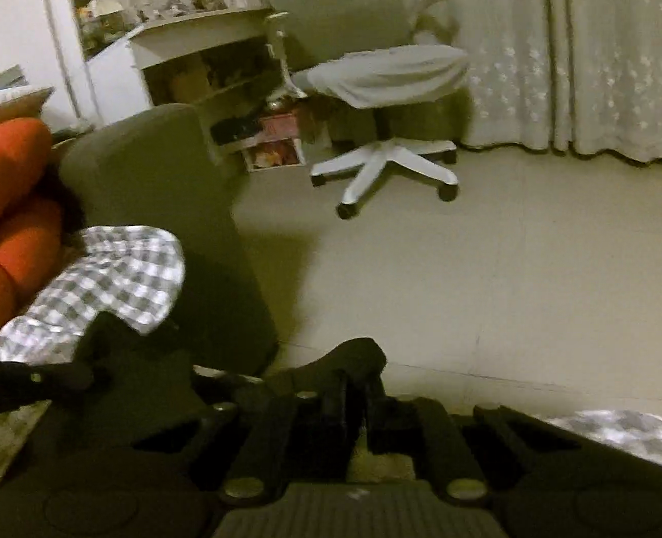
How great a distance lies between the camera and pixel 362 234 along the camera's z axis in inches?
42.78

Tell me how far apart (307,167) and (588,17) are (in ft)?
4.283

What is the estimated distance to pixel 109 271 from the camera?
42.0 centimetres

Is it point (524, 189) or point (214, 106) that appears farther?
point (214, 106)

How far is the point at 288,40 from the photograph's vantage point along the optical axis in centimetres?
109.2

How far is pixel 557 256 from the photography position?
837mm

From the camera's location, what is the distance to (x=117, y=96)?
2.903 ft

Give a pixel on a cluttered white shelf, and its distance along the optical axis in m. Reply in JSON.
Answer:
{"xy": [211, 61], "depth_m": 1.329}

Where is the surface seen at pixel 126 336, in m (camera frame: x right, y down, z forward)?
(-0.162, 0.051, 0.265)

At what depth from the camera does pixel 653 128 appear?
0.976 metres

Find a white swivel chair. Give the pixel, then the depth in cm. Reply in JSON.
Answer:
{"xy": [389, 76], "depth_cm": 89.1}

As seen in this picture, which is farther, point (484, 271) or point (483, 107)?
point (483, 107)

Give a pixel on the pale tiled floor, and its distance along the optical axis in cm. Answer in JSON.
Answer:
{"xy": [558, 280], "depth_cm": 77.2}

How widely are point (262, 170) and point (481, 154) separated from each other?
0.961m

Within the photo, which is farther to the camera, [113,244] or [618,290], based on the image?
[618,290]

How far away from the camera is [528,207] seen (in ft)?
3.379

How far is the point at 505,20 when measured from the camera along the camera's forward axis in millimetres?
1068

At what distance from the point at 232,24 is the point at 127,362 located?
1.242 meters

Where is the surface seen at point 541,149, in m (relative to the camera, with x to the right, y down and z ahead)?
(0.827, -0.488, 1.288)

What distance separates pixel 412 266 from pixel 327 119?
1.051 m
